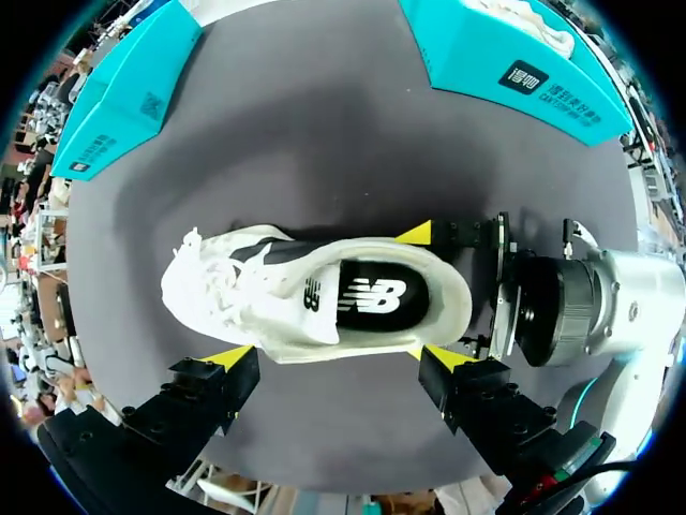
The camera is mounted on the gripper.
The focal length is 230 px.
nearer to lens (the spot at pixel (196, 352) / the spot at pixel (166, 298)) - the spot at pixel (166, 298)
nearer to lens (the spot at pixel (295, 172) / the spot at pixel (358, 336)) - the spot at pixel (358, 336)
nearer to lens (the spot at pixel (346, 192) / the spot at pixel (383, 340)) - the spot at pixel (383, 340)
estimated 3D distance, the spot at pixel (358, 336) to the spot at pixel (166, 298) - 20 cm
